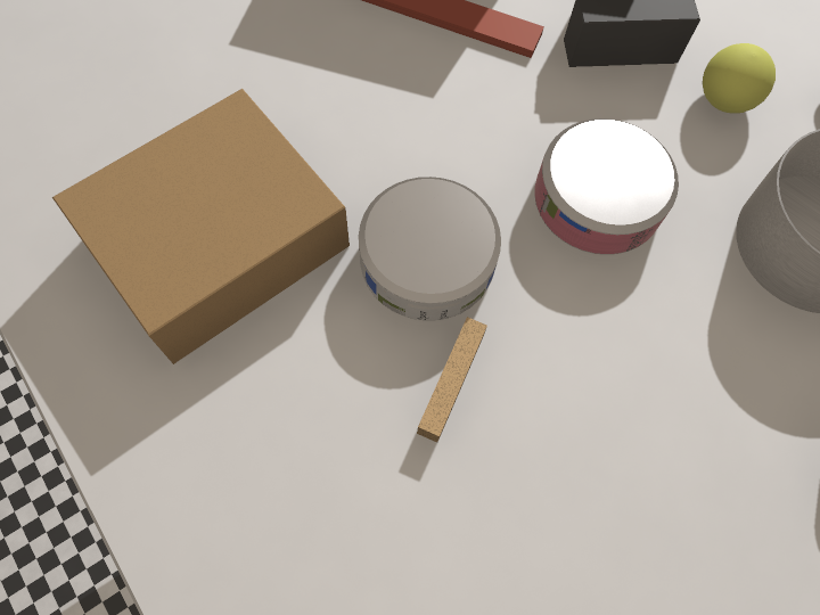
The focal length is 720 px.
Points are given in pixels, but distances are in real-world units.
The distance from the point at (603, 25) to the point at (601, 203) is 136 mm.
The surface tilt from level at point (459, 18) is 1°.
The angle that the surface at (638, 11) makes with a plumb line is 90°.
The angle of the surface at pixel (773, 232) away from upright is 2°.
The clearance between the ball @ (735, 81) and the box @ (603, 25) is 21 mm.
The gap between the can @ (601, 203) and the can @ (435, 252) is 37 mm.
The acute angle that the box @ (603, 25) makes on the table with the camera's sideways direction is 4°.
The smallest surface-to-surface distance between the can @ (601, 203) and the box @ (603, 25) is 69 mm.
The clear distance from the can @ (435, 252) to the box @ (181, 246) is 8 mm.
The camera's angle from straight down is 23°.
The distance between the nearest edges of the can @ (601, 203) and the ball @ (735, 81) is 65 mm.
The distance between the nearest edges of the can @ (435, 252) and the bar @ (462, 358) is 7 mm.
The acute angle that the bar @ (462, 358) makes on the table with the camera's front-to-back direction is 20°.
